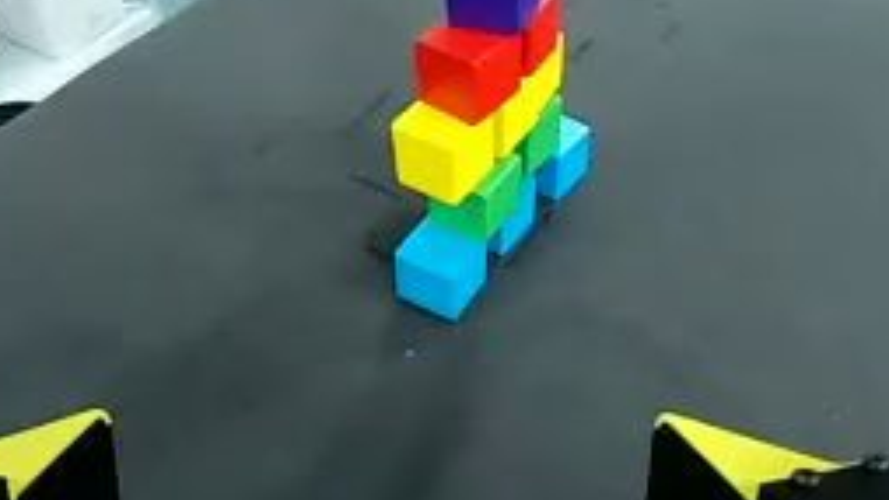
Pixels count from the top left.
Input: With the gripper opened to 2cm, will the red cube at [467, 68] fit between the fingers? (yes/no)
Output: No.
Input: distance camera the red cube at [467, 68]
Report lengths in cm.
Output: 27.4
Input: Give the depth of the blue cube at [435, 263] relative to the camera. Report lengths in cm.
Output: 31.2
